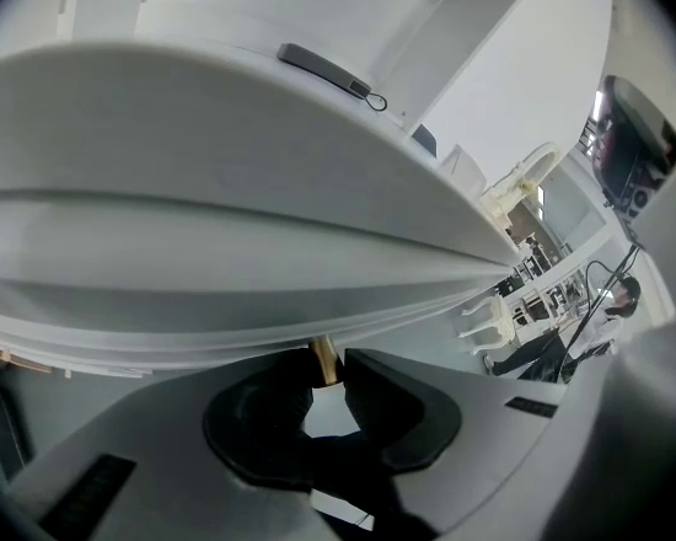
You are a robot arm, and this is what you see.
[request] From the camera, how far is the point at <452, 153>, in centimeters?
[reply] 72.9 cm
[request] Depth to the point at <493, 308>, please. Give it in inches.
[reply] 49.4 in
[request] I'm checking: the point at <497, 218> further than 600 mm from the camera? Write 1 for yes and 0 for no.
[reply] 1
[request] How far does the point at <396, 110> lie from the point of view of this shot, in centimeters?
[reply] 38.3 cm
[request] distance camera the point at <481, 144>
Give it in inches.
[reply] 28.1 in
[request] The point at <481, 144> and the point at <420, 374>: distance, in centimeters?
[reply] 119.7 cm
